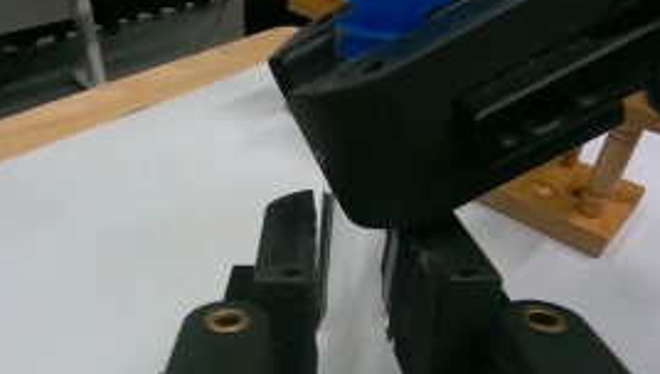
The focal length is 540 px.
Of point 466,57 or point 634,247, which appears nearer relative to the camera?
point 466,57

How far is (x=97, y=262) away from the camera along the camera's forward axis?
0.270 m

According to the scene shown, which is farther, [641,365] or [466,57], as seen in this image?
[641,365]

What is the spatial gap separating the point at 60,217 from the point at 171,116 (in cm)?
12.9

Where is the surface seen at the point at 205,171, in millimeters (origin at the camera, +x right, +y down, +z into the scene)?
(-81, -10, 344)

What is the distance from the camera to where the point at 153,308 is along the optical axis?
9.74 inches

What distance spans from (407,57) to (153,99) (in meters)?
0.428

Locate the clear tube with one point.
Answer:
(343,343)

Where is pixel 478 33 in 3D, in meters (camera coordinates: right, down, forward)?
(0.020, -0.020, 0.073)

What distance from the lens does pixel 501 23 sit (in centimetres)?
7.3

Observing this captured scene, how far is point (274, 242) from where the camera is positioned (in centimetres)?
8.8

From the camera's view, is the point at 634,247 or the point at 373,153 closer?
the point at 373,153

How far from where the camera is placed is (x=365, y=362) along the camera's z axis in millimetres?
99

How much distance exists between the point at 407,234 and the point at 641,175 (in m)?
0.345

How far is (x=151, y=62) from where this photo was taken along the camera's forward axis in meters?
1.993

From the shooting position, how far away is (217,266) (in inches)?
10.78

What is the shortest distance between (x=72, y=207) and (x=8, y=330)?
9.1 centimetres

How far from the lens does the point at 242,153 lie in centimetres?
36.3
